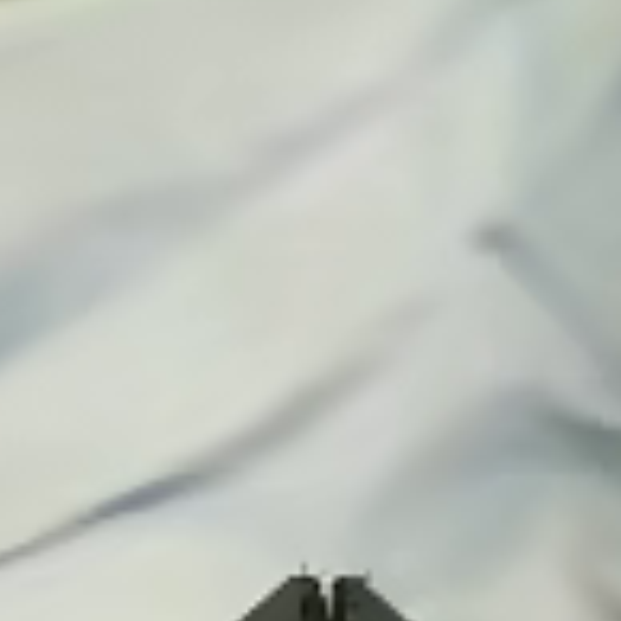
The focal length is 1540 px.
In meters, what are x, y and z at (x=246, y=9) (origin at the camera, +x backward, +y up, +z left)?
(-0.287, 0.055, 0.012)

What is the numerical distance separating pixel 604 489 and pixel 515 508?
28 millimetres

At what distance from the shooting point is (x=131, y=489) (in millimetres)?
297

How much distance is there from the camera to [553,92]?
331 mm

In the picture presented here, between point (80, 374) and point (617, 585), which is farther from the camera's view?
point (617, 585)

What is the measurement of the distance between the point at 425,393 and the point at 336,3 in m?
0.089

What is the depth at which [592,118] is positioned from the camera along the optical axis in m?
0.338

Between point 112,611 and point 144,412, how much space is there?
0.040 metres

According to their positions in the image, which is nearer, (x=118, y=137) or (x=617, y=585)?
(x=118, y=137)

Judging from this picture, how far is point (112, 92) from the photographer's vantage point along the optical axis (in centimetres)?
27.5

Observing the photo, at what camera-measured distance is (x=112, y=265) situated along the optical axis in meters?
0.283

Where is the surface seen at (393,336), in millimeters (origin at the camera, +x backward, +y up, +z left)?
(-327, -5, -18)

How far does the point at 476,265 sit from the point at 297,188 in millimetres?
52

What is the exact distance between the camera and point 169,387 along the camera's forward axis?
0.974 ft

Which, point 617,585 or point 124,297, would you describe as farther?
point 617,585

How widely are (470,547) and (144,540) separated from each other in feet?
0.285

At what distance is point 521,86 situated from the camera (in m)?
0.327

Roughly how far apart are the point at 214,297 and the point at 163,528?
4.7cm

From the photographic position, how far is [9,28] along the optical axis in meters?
0.261

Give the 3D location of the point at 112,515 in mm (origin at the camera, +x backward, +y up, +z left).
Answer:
(-295, -39, 38)

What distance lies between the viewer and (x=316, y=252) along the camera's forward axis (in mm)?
310
